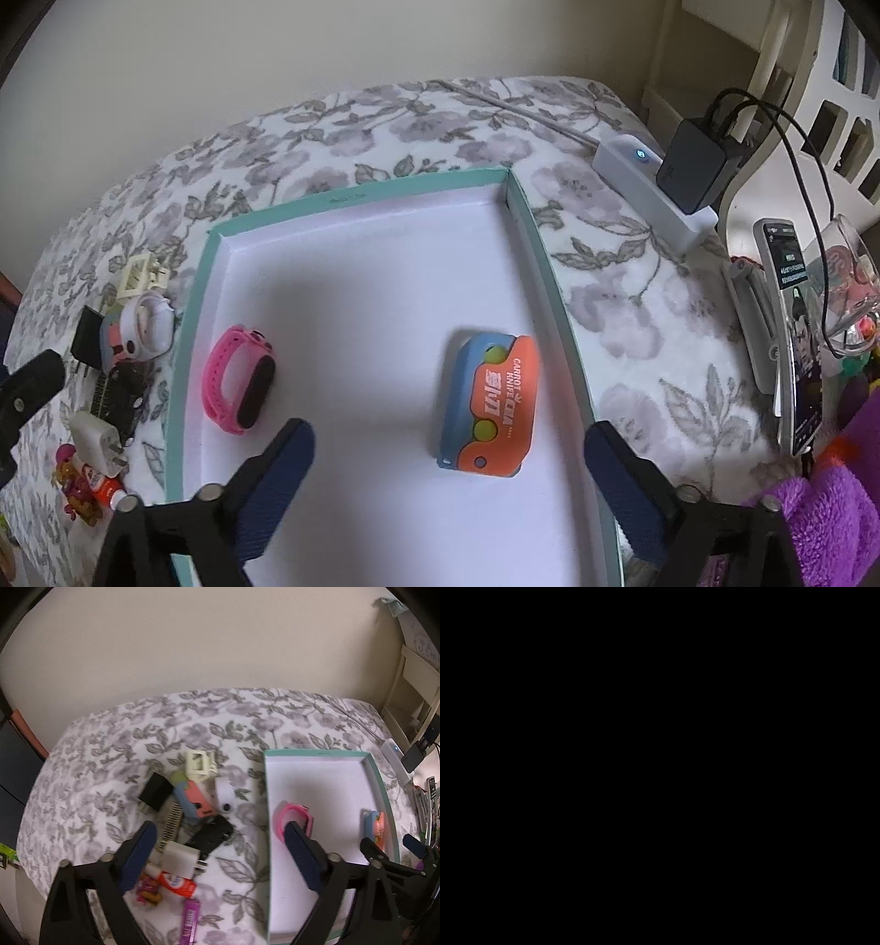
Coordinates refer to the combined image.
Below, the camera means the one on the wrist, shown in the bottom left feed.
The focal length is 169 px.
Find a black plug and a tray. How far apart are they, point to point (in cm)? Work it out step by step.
Black plug: at (155, 793), depth ≈ 23.9 cm
Tray: at (322, 754), depth ≈ 25.4 cm
Offset across the image ≈ 28.2 cm
Depth offset = 25.4 - 23.9 = 1.5 cm
Total distance = sqrt(offset across the image^2 + depth offset^2) = sqrt(28.2^2 + 1.5^2) = 28.2 cm
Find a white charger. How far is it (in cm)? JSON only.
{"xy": [182, 858], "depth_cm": 18.1}
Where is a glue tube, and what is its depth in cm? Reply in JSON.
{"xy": [177, 885], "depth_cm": 17.7}
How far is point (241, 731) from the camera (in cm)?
33.1
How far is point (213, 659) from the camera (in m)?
0.382
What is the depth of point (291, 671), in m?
0.376
